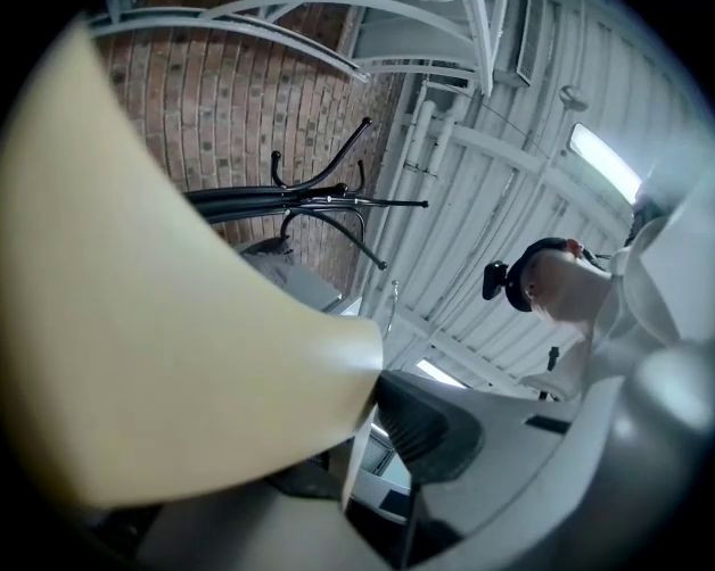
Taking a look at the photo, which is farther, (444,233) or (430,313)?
(430,313)

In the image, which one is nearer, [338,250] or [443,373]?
[338,250]

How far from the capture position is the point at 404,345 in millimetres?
2635

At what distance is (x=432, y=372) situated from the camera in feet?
6.486

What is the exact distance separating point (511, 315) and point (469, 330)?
53.1 centimetres

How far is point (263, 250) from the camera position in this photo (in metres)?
0.345

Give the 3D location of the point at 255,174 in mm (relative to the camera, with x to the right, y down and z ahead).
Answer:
(-449, -490, 614)

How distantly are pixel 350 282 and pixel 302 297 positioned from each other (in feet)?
5.124

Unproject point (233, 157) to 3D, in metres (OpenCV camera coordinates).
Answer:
(-0.490, -0.510, 0.499)

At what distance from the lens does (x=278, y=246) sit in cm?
35.7

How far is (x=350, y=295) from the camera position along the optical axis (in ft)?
7.589

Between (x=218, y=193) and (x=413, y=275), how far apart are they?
2.033 metres

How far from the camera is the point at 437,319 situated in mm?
2065

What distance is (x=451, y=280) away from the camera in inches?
69.43

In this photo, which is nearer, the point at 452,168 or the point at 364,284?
the point at 452,168

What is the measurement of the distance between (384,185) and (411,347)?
229.0cm

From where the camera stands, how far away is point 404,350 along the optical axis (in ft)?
8.833
